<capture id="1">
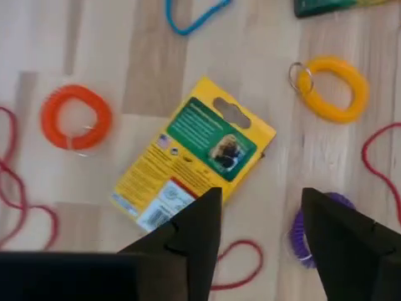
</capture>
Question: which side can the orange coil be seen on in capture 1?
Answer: Left.

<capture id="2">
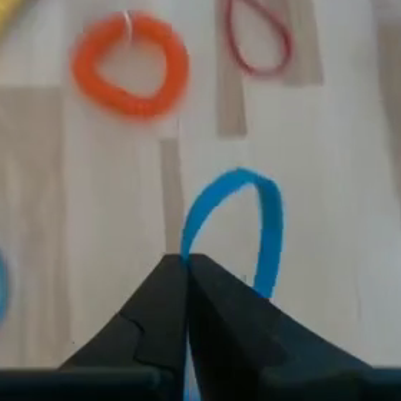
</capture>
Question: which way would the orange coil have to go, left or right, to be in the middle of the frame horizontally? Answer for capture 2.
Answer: Right.

